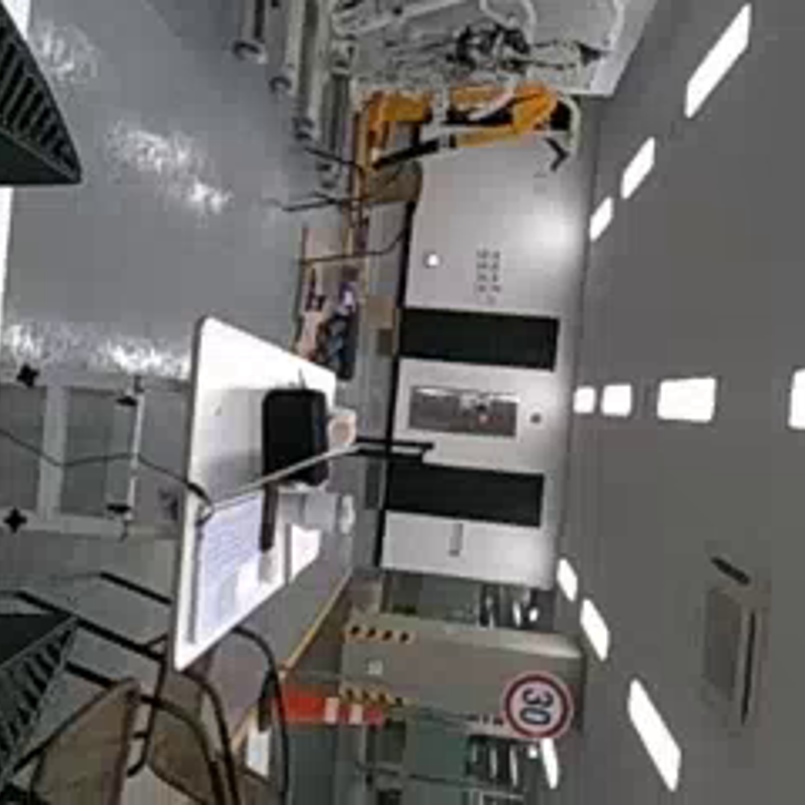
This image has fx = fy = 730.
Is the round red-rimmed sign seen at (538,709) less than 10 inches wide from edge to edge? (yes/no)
no

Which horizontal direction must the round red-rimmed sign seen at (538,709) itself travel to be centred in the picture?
left

